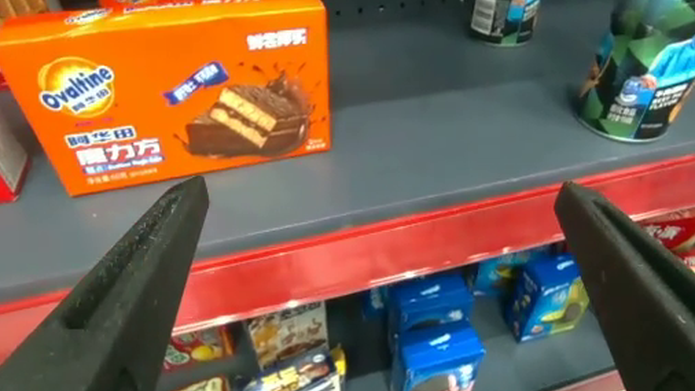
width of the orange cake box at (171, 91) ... 10.2 centimetres
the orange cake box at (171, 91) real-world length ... 16.9 centimetres
